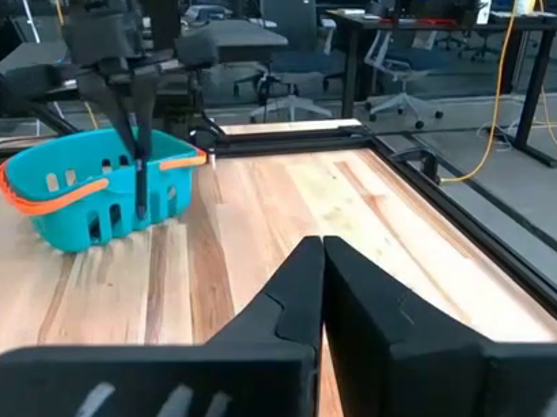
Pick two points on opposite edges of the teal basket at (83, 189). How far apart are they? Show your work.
True size ≈ 22.0 cm
Opposite edges: (23, 211), (198, 150)
Size in the image = sqrt((198 - 23)^2 + (211 - 150)^2) = 185 px
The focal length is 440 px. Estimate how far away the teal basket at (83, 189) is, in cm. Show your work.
Depth = focal length * true size / size in the image = 440 * 22.0 / 185 = 52.3 cm
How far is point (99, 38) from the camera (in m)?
0.391
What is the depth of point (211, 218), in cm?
61.8
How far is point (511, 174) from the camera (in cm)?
283.5
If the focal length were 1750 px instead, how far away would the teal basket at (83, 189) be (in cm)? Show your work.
Depth = focal length * true size / size in the image = 1750 * 22.0 / 185 = 208.1 cm
